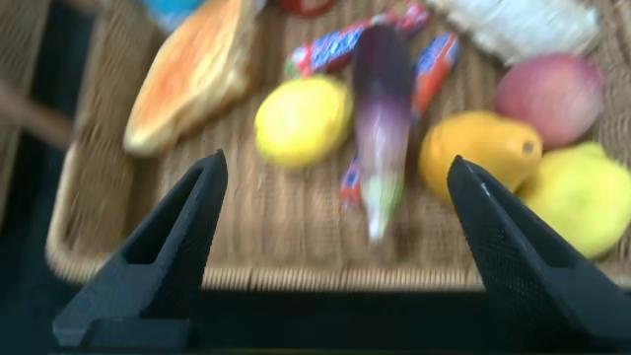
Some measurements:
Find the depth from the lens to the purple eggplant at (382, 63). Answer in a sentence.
The estimated depth of the purple eggplant at (382, 63) from the camera is 0.233 meters.
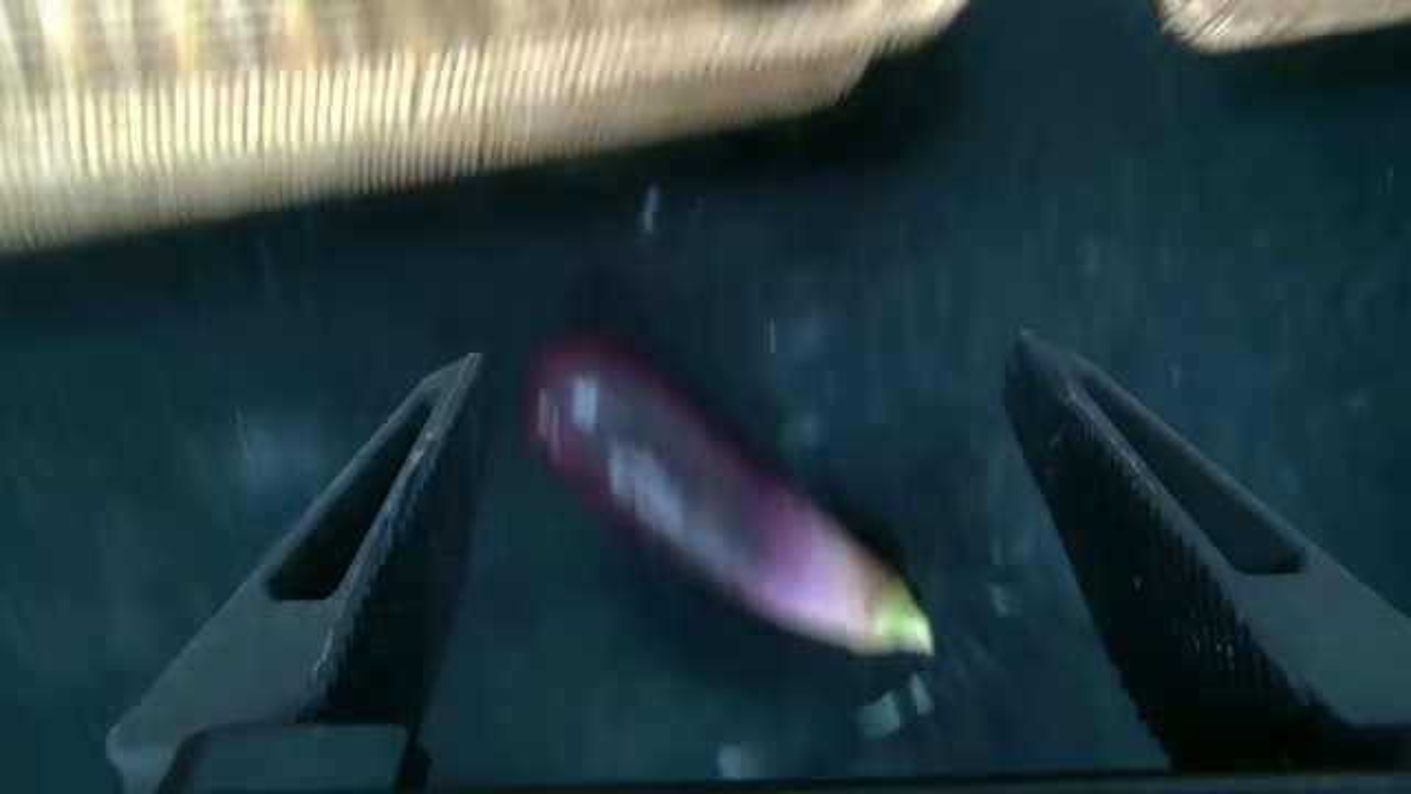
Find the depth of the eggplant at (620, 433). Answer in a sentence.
The estimated depth of the eggplant at (620, 433) from the camera is 0.201 meters.
